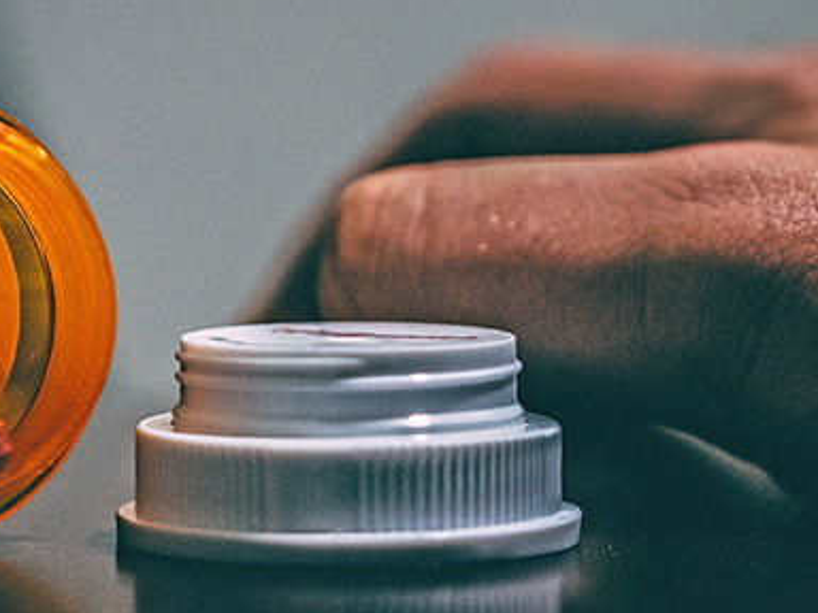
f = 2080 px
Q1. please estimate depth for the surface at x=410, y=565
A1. 17.5 centimeters.

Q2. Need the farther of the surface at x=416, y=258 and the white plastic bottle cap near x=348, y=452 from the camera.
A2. The surface at x=416, y=258.

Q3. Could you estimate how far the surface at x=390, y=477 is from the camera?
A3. 17.6 centimeters.

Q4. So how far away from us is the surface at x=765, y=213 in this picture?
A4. 19.9 centimeters.

